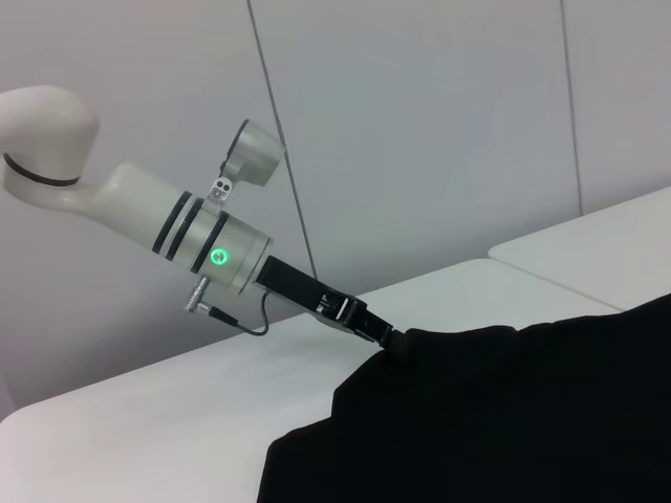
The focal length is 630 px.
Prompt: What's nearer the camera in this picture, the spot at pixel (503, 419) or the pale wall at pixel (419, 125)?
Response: the spot at pixel (503, 419)

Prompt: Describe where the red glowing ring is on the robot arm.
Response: The glowing ring is green, not red; it's near the arm's wrist end.

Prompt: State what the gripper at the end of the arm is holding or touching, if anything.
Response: The gripper is touching, and seems to be gripping, a black piece of fabric.

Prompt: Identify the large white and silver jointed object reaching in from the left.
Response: It is a robot arm.

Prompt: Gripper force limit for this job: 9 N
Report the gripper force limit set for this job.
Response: 9 N

